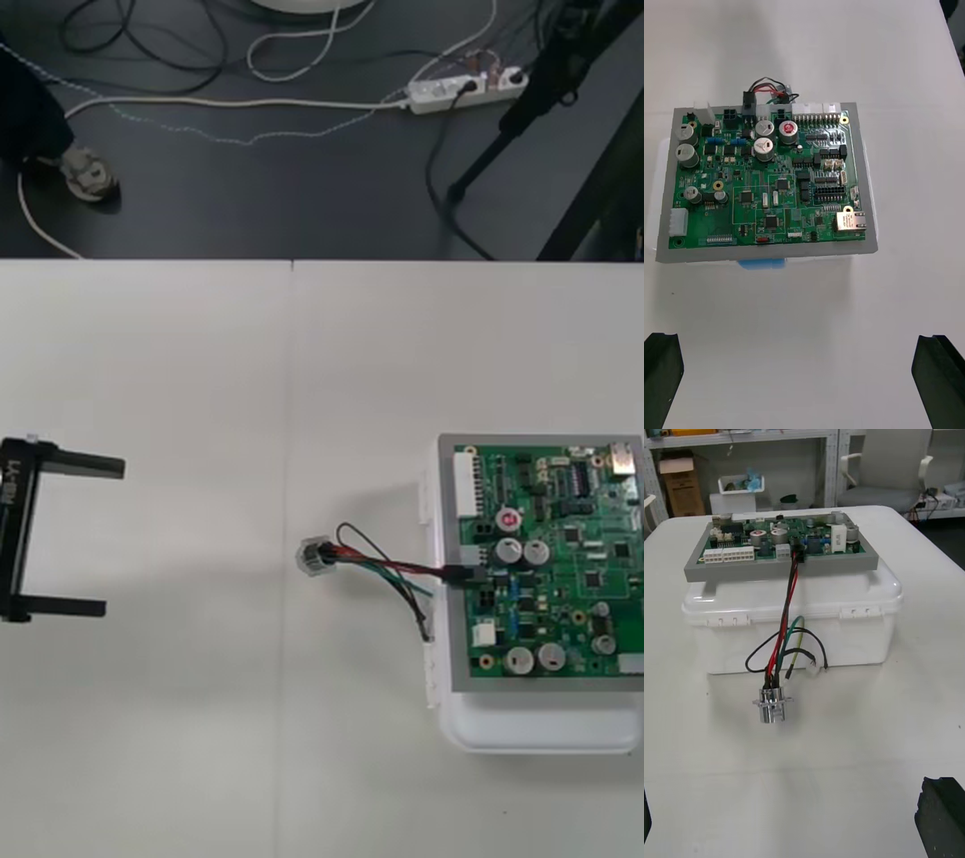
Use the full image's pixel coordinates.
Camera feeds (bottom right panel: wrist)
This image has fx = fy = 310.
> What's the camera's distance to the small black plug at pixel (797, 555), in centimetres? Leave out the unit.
30.9
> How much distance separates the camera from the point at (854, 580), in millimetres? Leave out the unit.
336
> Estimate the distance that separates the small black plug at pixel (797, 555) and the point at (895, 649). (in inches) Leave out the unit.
8.3
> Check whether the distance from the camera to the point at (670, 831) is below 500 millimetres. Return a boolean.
True
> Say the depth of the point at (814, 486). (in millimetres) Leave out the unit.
2823
